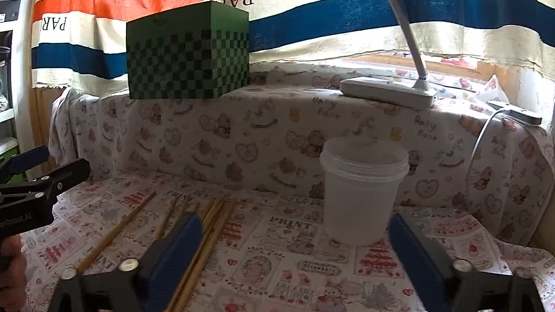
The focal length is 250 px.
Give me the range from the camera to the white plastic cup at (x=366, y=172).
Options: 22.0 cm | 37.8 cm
22.0 cm
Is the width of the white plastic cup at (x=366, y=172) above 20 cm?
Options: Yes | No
No
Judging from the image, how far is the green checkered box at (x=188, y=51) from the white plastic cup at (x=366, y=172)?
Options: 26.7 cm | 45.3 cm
26.7 cm
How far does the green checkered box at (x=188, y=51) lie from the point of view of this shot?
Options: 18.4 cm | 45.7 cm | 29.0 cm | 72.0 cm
29.0 cm
